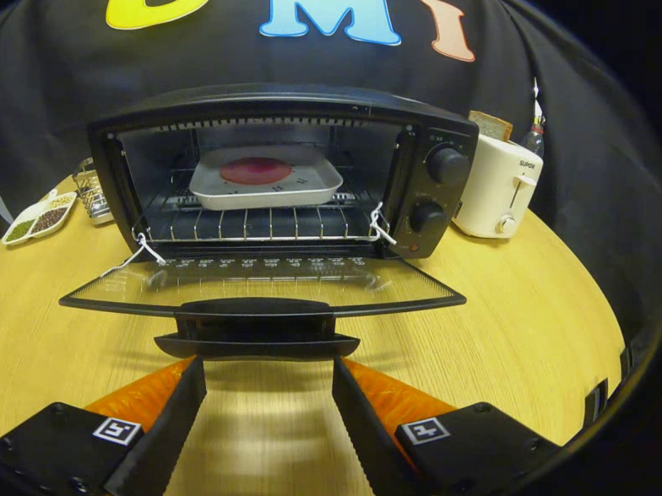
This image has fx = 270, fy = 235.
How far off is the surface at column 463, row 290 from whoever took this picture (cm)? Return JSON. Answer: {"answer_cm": 23.1}
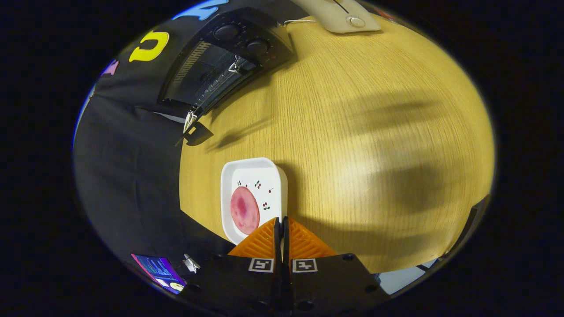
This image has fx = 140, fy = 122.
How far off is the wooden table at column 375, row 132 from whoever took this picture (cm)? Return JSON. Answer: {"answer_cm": 12.0}
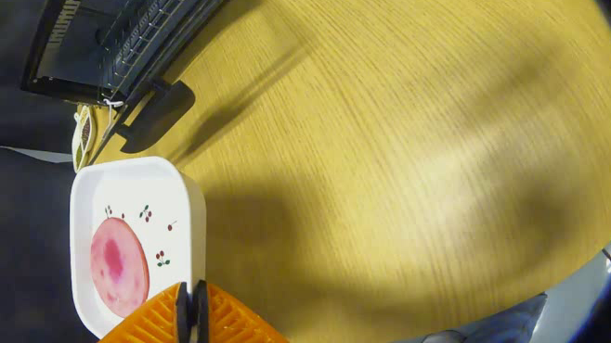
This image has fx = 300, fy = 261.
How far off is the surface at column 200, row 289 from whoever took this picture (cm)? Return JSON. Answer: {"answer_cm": 11.7}
